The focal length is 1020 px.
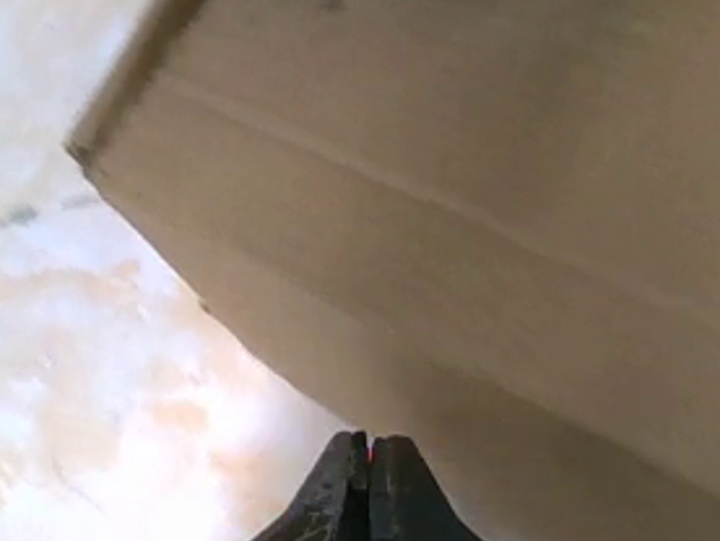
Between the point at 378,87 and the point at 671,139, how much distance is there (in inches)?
1.48

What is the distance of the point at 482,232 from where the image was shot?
0.120 meters

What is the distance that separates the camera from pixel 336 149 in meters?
0.131

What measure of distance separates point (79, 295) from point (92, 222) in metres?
0.017

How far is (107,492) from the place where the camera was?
19.8 cm

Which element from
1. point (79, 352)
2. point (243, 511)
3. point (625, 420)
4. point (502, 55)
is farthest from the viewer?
point (79, 352)

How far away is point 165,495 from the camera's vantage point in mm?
193

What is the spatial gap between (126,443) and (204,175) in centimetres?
8.2

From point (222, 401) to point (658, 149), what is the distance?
0.108 metres

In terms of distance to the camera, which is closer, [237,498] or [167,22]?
[167,22]

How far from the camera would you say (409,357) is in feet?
0.406

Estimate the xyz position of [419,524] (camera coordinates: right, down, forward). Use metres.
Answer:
(0.006, 0.027, 0.109)

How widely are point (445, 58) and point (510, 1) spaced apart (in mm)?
11

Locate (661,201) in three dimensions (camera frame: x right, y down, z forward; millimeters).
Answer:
(34, -8, 113)

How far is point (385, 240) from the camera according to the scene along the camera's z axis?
124 mm

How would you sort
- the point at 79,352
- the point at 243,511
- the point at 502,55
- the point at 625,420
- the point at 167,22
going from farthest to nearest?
the point at 79,352 > the point at 243,511 > the point at 167,22 > the point at 502,55 > the point at 625,420

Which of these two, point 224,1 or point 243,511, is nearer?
point 224,1

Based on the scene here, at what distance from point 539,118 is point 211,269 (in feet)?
0.173

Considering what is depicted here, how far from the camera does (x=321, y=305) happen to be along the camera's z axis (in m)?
0.127

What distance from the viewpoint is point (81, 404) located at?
8.15 inches

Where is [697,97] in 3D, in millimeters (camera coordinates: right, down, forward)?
(39, -20, 116)

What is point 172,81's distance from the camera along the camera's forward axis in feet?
0.476

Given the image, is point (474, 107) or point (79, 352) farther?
point (79, 352)
